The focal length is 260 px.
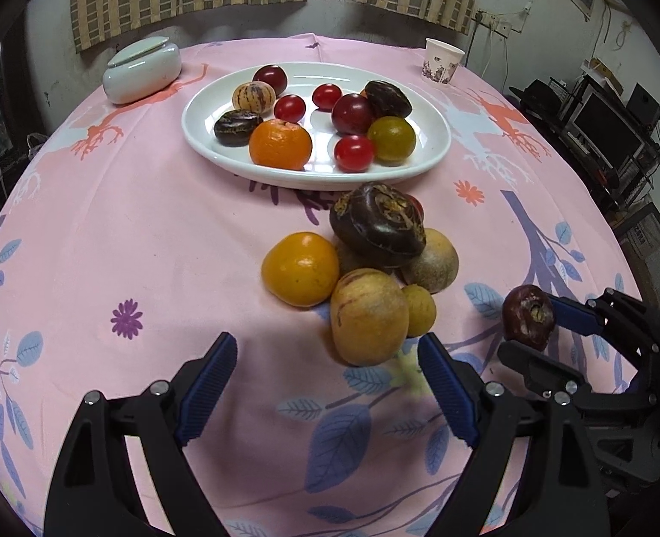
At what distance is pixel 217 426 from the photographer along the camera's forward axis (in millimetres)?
107

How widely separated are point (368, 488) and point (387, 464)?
1.6cm

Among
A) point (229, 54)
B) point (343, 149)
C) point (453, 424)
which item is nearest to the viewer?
point (453, 424)

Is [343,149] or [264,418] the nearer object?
[264,418]

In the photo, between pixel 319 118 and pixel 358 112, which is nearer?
pixel 358 112

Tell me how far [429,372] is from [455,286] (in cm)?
8.4

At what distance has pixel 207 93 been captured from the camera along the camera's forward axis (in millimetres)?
208

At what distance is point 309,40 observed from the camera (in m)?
0.396

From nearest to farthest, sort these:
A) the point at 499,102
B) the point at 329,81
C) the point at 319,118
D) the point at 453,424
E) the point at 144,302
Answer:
the point at 453,424
the point at 144,302
the point at 319,118
the point at 329,81
the point at 499,102

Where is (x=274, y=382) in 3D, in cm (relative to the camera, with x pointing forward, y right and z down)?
(12.3, -2.8, 5.8)

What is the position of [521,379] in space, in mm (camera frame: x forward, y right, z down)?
(134, 132, 77)

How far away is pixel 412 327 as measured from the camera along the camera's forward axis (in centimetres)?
13.2

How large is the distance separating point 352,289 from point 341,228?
1.15 inches

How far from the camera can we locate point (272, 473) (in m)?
0.098

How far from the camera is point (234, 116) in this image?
184 millimetres

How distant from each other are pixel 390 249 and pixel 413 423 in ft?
0.306

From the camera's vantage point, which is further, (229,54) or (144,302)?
(229,54)

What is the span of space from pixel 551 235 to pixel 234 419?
0.326 m

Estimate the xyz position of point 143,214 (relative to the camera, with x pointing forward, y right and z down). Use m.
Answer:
(0.160, -0.141, -0.040)

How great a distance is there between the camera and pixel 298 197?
0.178 m

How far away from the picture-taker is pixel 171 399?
67 millimetres

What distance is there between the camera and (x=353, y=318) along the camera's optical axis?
0.350ft

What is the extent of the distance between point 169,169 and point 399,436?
0.255 meters
